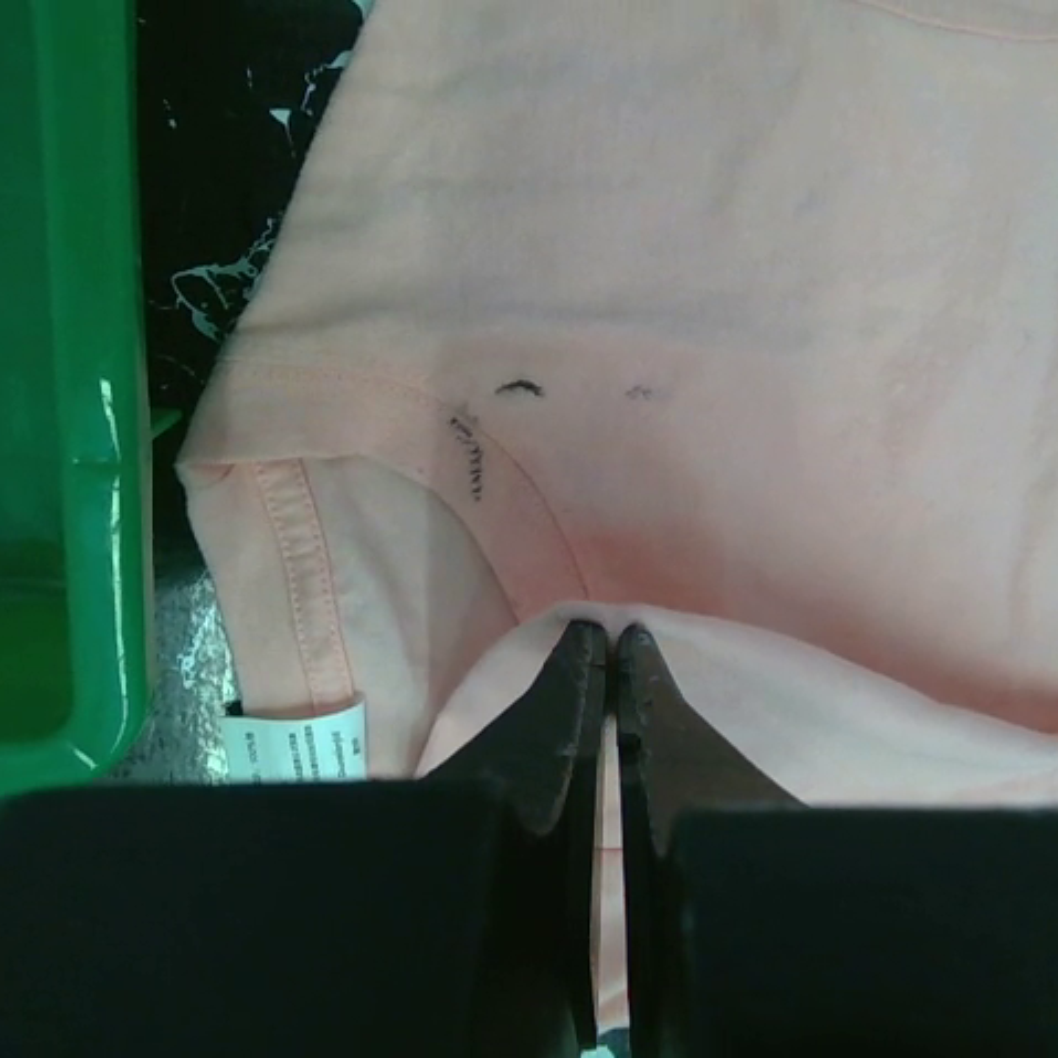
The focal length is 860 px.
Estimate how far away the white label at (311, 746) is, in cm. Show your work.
True span: about 3.4 cm
Edge pixels: (228, 755), (364, 741)
Apparent span = sqrt((364 - 228)^2 + (755 - 741)^2) = 137 px
Depth = focal length * true span / apparent span = 860 * 3.4 / 137 = 21.3 cm
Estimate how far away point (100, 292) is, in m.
0.13
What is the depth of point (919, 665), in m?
0.27
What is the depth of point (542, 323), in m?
0.21
